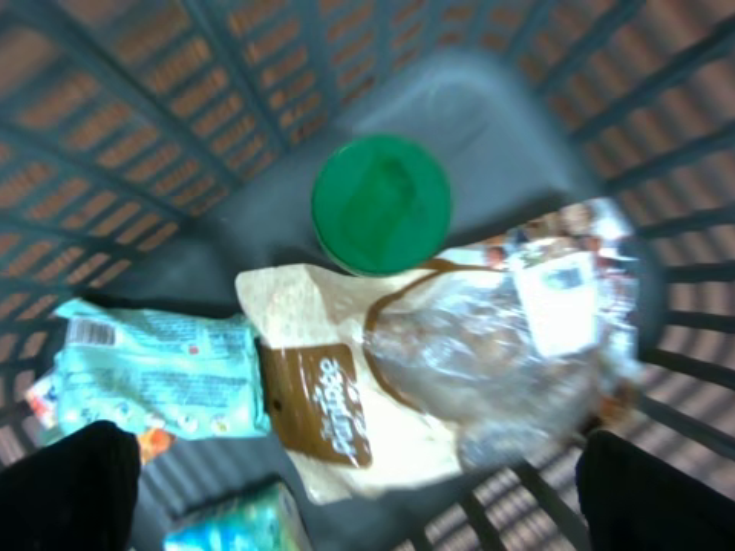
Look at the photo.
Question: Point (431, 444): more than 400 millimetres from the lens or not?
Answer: no

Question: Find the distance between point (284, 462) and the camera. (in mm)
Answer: approximately 311 millimetres

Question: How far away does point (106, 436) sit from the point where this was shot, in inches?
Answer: approximately 3.5 inches

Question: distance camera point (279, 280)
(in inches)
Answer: approximately 10.8 inches

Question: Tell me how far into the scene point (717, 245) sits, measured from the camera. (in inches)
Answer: approximately 9.7 inches

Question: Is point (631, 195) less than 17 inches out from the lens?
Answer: yes

